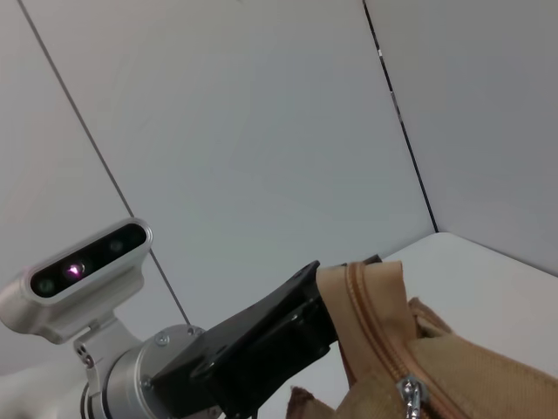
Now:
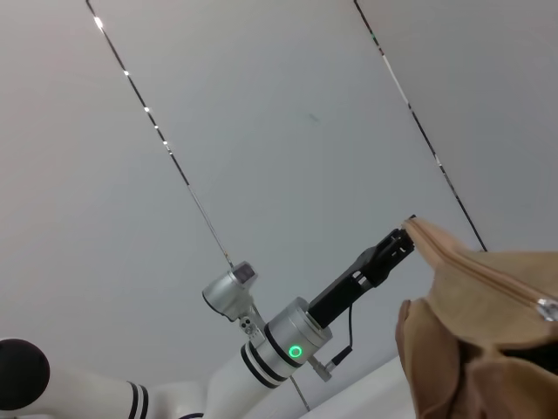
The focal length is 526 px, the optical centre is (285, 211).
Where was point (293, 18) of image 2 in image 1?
out of view
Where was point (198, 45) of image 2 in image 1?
out of view
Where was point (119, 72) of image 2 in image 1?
out of view
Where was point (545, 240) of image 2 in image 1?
[491, 191]
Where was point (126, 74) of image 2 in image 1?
out of view
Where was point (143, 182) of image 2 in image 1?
out of view
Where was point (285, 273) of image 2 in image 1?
[184, 201]
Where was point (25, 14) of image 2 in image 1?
out of view
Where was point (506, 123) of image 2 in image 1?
[476, 44]
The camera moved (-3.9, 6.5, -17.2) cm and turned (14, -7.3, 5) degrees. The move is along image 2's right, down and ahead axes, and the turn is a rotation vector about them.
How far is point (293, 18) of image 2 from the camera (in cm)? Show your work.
In image 1: out of view, so can't triangulate
Depth ≈ 89.6 cm
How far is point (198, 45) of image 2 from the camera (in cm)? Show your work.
In image 1: out of view, so can't triangulate
Depth ≈ 86.4 cm
